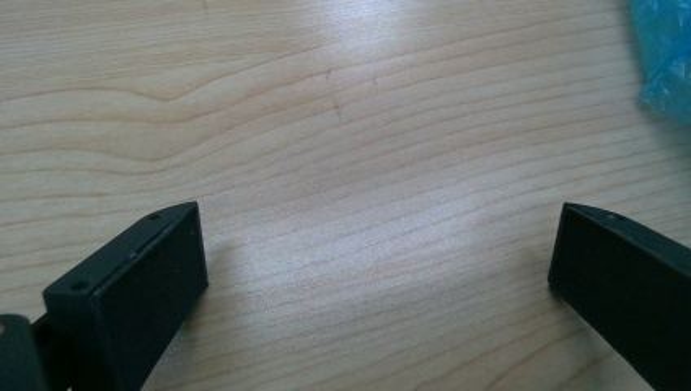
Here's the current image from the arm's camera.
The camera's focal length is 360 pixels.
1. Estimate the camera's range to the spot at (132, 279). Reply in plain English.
The spot at (132, 279) is at a depth of 0.068 m.
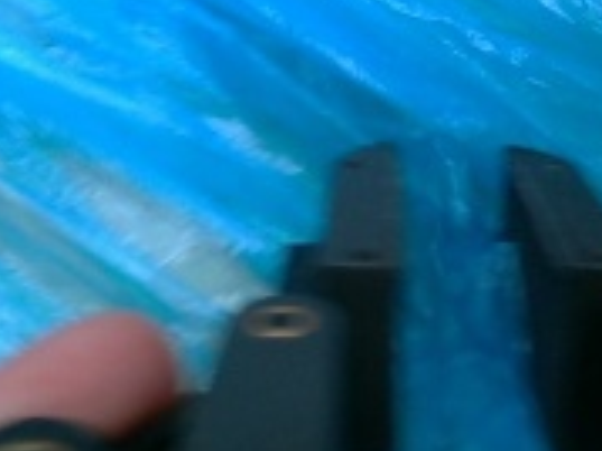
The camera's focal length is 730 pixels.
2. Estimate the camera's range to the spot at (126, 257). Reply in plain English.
The spot at (126, 257) is at a depth of 0.128 m.
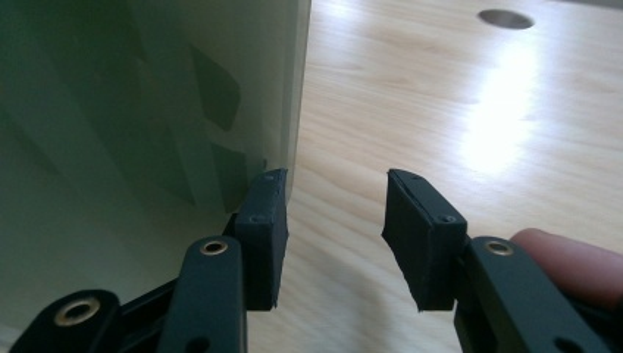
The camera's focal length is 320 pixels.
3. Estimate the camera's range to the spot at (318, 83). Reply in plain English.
The spot at (318, 83) is at a depth of 0.224 m.
